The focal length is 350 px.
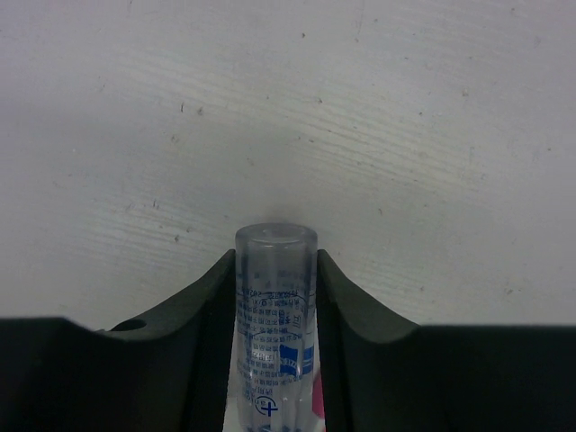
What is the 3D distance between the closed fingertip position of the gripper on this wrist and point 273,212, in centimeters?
3.1

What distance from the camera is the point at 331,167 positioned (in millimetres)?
160

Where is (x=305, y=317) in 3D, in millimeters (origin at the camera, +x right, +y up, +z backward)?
(5, -40, -143)

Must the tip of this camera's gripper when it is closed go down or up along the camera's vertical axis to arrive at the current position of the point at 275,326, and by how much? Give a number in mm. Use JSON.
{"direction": "down", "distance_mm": 18}

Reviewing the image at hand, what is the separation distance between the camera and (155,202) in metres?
0.16

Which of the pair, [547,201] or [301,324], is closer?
[301,324]

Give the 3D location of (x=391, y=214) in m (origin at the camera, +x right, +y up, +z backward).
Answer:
(0.046, 0.002, -0.164)

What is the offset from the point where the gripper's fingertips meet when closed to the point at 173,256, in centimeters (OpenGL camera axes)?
(-4.8, 0.6, -1.6)

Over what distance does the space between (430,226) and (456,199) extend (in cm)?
1.7

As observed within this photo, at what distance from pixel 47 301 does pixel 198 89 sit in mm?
124

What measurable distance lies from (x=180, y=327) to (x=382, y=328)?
0.140ft

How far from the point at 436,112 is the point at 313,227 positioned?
0.08 meters

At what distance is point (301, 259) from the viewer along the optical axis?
0.14 m

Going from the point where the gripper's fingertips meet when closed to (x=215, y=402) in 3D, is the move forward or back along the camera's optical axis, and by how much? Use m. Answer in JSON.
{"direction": "back", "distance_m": 0.052}

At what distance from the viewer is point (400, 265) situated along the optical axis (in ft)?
0.55

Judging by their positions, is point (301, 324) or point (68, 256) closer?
point (301, 324)

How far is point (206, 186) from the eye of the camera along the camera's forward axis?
0.524ft

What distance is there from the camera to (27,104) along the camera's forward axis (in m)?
0.15

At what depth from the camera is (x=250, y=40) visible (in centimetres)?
15.0

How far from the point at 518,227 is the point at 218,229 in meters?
0.14

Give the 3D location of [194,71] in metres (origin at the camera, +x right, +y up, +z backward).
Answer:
(-0.043, 0.064, -0.152)

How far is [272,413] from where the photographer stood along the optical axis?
0.484ft

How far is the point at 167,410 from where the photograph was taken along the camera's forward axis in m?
0.07

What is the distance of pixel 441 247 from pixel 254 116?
0.350ft
